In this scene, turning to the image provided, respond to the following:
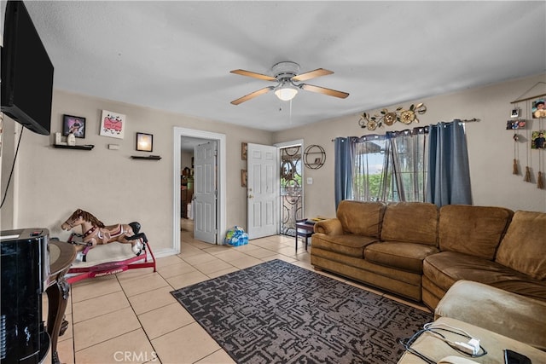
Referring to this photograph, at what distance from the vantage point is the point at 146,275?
3.14 m

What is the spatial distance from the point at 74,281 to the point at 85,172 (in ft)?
4.62

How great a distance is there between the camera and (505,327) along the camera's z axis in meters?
1.28

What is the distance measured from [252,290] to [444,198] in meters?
2.78

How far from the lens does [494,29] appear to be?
1798mm

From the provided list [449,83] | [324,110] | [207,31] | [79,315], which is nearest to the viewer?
[207,31]

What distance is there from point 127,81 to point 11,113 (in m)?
1.86

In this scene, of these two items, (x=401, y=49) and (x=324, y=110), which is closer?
(x=401, y=49)

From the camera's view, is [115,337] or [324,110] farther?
[324,110]

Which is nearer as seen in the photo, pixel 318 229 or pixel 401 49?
pixel 401 49

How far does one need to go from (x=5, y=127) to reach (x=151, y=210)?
1904 millimetres

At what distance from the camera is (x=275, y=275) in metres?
3.11

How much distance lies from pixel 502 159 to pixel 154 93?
14.6 ft

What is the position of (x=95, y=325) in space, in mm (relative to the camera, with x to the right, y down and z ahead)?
(-1576, 1276, 2047)

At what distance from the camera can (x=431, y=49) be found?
208 centimetres

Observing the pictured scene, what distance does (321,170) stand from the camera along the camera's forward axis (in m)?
4.64

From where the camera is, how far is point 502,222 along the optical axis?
2369mm

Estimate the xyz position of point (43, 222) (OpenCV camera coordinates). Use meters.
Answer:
(-2.88, 0.51, 2.88)

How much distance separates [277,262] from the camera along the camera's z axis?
11.9 ft

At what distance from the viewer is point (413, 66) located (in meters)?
2.40

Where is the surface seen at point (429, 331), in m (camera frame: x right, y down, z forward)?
(0.82, 0.78, 1.20)

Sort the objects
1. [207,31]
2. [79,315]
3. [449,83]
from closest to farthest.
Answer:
[207,31] < [79,315] < [449,83]

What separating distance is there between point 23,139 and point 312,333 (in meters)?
3.91
